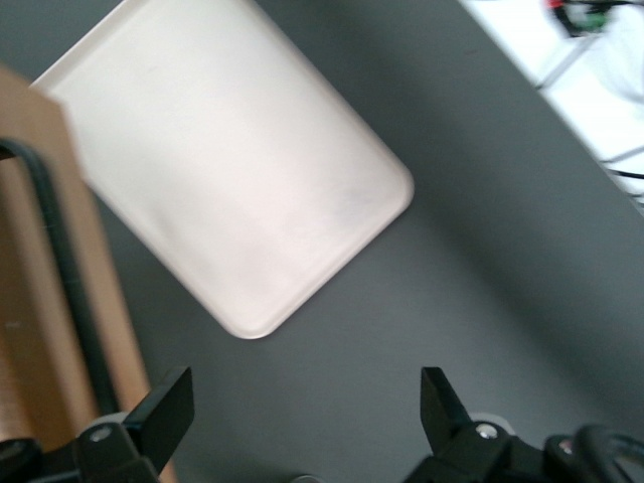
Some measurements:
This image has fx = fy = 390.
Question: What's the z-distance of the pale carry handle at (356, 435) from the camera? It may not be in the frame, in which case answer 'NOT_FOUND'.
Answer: NOT_FOUND

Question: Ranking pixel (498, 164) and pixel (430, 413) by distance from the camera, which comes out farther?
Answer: pixel (498, 164)

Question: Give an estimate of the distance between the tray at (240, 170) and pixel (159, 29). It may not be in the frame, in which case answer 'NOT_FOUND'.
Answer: 188 millimetres

